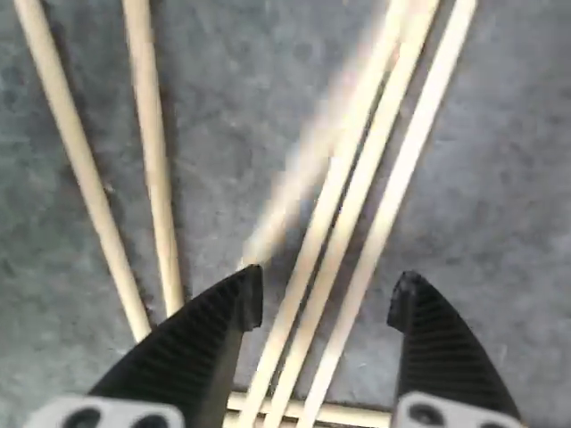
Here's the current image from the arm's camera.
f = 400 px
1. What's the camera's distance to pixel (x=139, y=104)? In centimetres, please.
about 11.1 centimetres
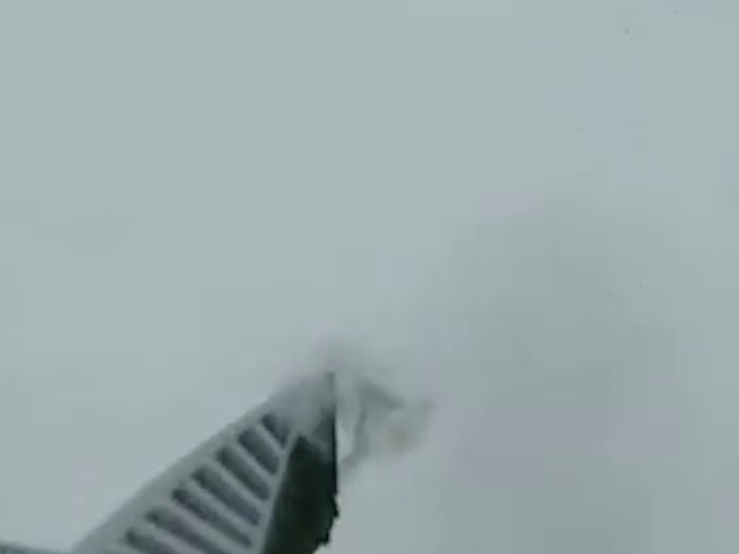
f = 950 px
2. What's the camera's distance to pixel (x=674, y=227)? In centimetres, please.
about 33.0 centimetres
